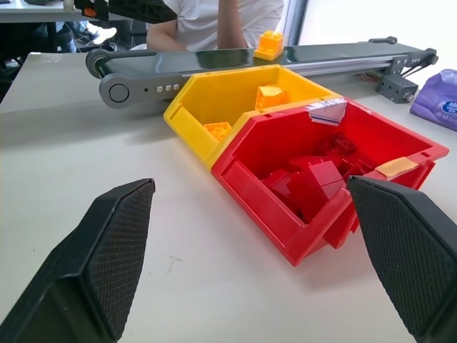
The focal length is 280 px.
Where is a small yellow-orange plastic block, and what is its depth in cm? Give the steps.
Position in the image: (270, 48)
Edges: (266, 60), (273, 32)
Size in the image = √((273 - 266)² + (60 - 32)²) = 29 px
Actual size ≈ 4.8 cm
Depth = focal length × actual size / size in the image = 280 × 4.8 / 29 = 46.3 cm
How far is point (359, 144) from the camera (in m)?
0.315
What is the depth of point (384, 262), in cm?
8.0
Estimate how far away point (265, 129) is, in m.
0.266
